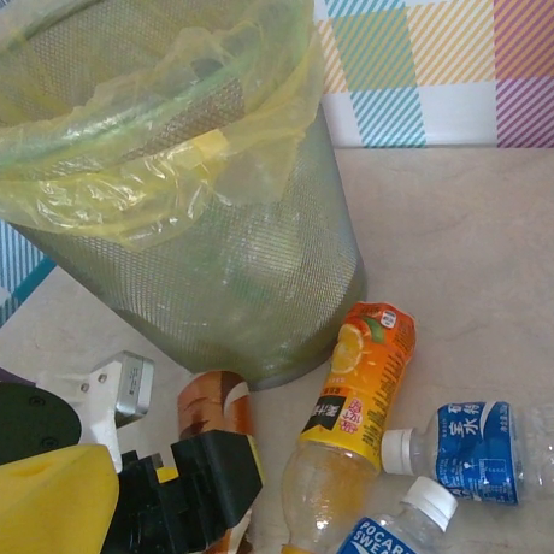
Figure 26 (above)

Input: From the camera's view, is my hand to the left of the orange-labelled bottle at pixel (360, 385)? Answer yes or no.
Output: Yes.
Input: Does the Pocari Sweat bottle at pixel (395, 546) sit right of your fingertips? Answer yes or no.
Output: Yes.
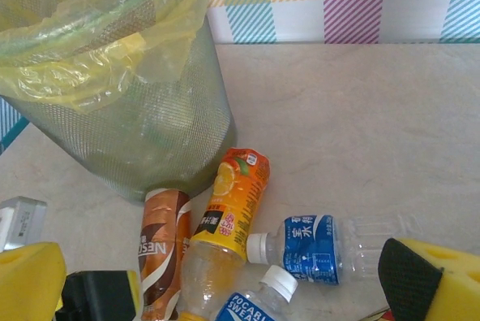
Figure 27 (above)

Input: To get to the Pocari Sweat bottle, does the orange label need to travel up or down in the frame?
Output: down
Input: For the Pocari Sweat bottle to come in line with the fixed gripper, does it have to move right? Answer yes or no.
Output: No.
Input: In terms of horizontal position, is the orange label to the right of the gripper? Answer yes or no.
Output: Yes.
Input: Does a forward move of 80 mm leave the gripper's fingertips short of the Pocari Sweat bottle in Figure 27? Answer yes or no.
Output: Yes.
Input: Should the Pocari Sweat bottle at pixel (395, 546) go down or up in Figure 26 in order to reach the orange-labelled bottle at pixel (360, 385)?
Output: up
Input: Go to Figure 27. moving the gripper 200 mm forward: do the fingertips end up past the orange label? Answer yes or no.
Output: No.
